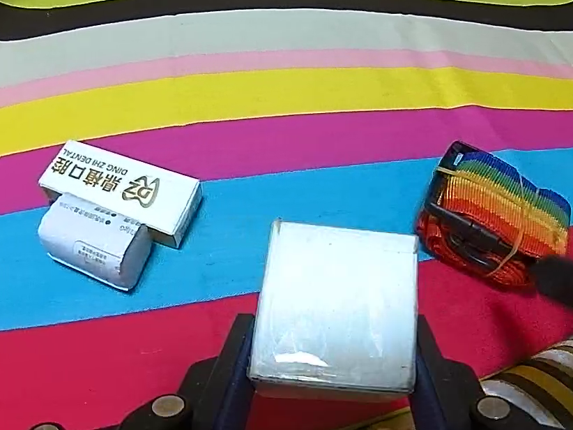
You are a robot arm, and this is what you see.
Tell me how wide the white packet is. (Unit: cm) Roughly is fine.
4 centimetres
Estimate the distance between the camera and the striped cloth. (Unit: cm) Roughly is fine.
28 centimetres
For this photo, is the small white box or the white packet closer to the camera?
The white packet
